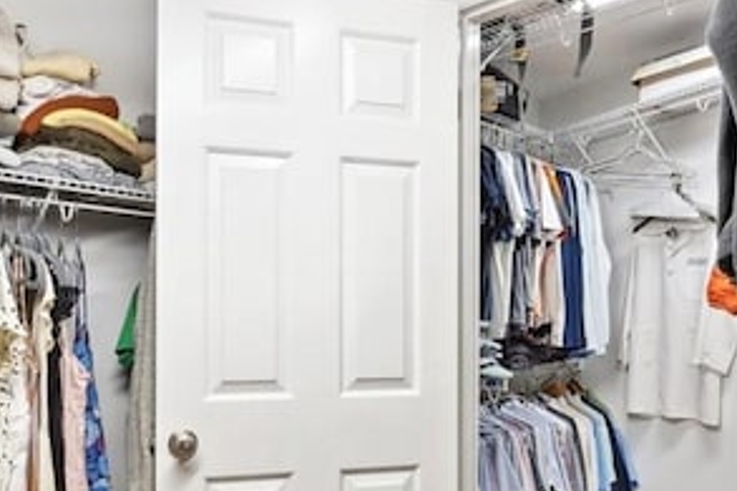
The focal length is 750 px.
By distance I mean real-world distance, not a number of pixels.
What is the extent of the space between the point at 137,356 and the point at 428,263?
838mm

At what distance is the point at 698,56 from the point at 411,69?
1.16m

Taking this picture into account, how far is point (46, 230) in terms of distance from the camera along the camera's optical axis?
7.15ft

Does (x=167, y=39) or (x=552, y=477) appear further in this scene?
(x=552, y=477)

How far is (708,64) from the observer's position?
8.51 feet

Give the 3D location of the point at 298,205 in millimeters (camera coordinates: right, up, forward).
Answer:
(-171, 89, 1864)

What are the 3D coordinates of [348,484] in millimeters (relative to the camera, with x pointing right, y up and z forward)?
(-51, -602, 1815)

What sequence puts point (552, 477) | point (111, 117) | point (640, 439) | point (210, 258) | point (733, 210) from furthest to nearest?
point (640, 439)
point (552, 477)
point (111, 117)
point (210, 258)
point (733, 210)

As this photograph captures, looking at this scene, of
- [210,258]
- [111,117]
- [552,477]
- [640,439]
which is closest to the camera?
[210,258]

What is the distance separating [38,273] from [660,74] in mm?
2138

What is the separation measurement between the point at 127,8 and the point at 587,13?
1444mm

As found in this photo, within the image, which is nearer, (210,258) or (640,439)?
(210,258)

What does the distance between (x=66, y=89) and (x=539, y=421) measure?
1890 millimetres

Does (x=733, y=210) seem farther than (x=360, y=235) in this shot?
No

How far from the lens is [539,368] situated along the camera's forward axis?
3175 millimetres

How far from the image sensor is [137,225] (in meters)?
2.30

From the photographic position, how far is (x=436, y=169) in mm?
1986

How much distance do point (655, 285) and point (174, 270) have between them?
2.44 metres

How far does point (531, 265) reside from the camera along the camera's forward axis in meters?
2.58

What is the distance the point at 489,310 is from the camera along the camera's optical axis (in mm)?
2472

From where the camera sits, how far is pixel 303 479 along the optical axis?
1.78m

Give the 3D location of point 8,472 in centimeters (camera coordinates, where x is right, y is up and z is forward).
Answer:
(-74, -47, 151)

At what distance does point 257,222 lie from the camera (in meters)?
1.84
